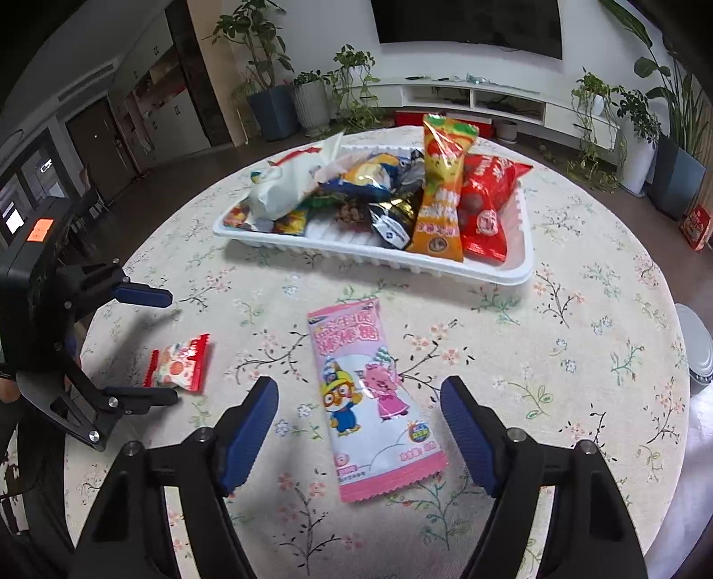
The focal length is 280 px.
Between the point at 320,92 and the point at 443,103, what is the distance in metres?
0.935

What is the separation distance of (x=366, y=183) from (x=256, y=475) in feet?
0.697

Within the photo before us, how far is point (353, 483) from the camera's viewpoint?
0.102 m

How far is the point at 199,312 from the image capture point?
20.7 cm

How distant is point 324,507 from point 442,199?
19.4 cm

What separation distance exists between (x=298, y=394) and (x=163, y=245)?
30.9cm

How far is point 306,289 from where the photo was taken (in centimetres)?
19.9

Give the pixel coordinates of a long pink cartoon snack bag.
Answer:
(372,397)

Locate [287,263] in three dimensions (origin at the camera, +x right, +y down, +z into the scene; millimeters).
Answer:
(-59, -38, 221)

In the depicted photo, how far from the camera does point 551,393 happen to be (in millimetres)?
122

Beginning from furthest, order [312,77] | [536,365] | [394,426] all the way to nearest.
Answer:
[312,77], [536,365], [394,426]

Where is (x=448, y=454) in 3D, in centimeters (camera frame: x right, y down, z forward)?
(4.5, 7.2, 11.7)

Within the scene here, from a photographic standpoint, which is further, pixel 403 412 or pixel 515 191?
pixel 515 191

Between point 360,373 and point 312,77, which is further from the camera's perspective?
point 312,77

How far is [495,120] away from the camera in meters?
1.366

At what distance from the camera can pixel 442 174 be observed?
0.161 metres

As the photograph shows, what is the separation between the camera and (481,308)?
165 mm

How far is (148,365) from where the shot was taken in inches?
7.09
